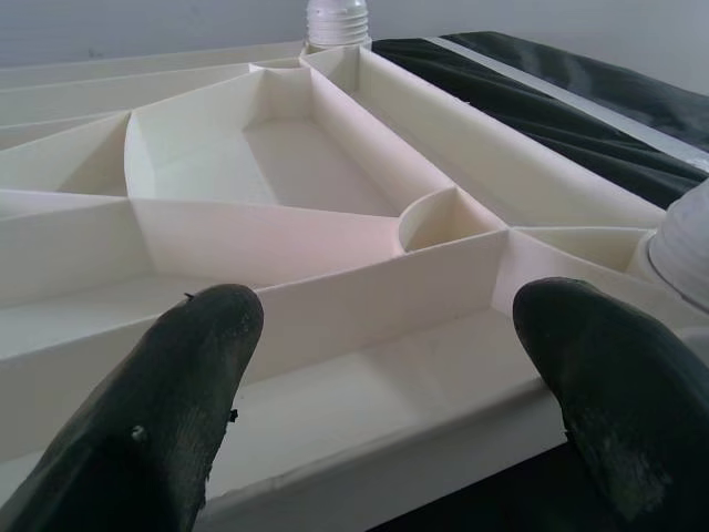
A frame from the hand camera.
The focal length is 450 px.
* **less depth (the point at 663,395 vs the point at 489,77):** the point at 663,395
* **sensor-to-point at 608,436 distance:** 6.5 centimeters
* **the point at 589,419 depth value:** 7.3 centimeters
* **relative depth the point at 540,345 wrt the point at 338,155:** -16.2 centimeters
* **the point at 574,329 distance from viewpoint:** 8.0 centimeters
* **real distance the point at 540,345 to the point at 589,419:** 2.0 centimeters
